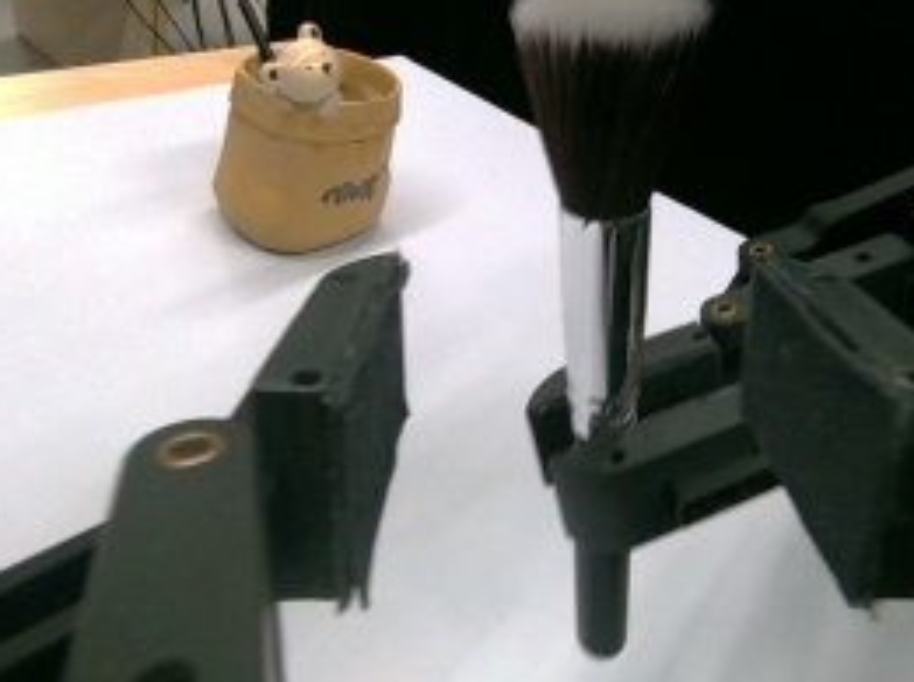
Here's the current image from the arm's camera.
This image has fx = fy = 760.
### what is distance of the silver ferrule to the camera
(in centimetres) Roughly is fine.
11 cm

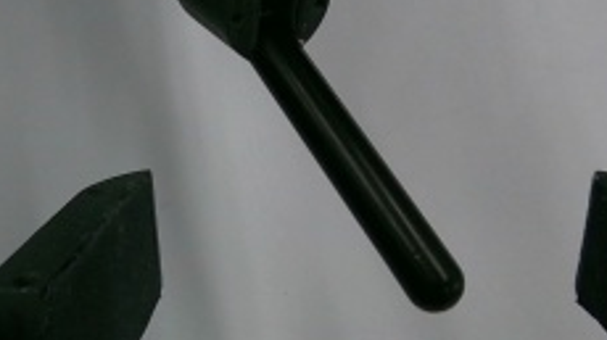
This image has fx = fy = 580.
### what is distance of the handle at (399, 230) to the camera
(in centimetres) Roughly is fine.
11 cm

